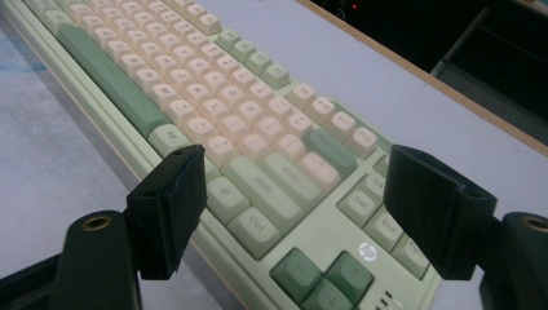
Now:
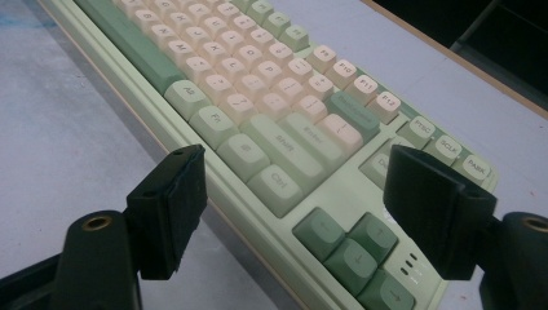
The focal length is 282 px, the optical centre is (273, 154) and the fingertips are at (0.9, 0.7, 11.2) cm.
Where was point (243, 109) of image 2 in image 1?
[224, 151]
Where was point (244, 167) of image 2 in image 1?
[224, 211]
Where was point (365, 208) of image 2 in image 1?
[341, 246]
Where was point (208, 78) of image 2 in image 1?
[191, 121]
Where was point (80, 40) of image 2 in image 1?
[68, 84]
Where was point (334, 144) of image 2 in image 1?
[311, 183]
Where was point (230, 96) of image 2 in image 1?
[212, 139]
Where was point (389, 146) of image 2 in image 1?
[365, 183]
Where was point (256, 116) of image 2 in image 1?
[236, 158]
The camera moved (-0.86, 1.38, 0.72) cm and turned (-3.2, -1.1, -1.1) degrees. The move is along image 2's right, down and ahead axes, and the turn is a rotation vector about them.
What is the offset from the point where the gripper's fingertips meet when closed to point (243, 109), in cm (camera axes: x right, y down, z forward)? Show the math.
Same point in image 1: (224, 151)
Lens distortion: small
Without the rotation = (224, 151) rotated by (3.2, 1.1, 1.1) degrees = (230, 134)
Disparity in y = 134 - 109 = 25 px
Pixels from centre = 134 - 154 = -20 px
Depth = (focal length * move down - pixels from centre * move ahead) / disparity = (282 * 1.38 - (-20) * 0.72) / 25 = (389.16 - (-14.4)) / 25 = 403.56 / 25 = 16.1 cm
Right of the camera = (x - centre x) * depth / focal length = (243 - 273) * 16.1 / 282 = -1.7 cm
Down from the camera = (y - centre y) * depth / focal length = (109 - 154) * 16.1 / 282 = -2.6 cm
Offset = (right, down, depth) - fingertips = (-1.7, -2.6, 16.1) - (0.9, 0.7, 11.2) = (-2.6, -3.3, 4.9) cm
Between the fingers? no
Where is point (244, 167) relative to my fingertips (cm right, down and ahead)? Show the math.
Same point in image 1: (224, 211)
Lens distortion: small
Without the rotation = (224, 211) rotated by (3.2, 1.1, 1.1) degrees = (229, 194)
Disparity in y = 194 - 167 = 27 px
Pixels from centre = 194 - 154 = 40 px
Depth = (focal length * move down - pixels from centre * move ahead) / disparity = (282 * 1.38 - 40 * 0.72) / 27 = (389.16 - 28.8) / 27 = 360.36 / 27 = 13.3 cm
Right of the camera = (x - centre x) * depth / focal length = (244 - 273) * 13.3 / 282 = -1.4 cm
Down from the camera = (y - centre y) * depth / focal length = (167 - 154) * 13.3 / 282 = 0.6 cm
Offset = (right, down, depth) - fingertips = (-1.4, 0.6, 13.3) - (0.9, 0.7, 11.2) = (-2.3, -0.1, 2.1) cm
Between the fingers? no
